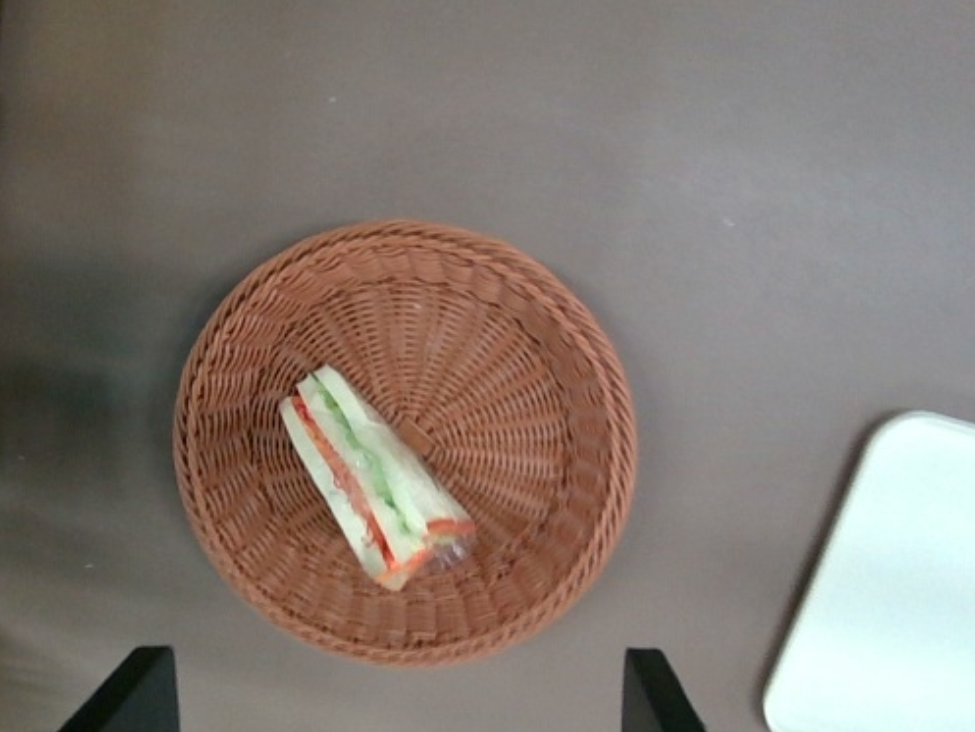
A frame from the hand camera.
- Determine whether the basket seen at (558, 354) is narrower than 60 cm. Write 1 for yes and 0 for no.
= 1
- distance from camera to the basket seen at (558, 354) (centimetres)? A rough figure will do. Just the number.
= 49
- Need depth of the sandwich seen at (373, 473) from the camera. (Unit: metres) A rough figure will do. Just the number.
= 0.44
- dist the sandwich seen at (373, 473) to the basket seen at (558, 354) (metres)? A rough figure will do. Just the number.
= 0.14
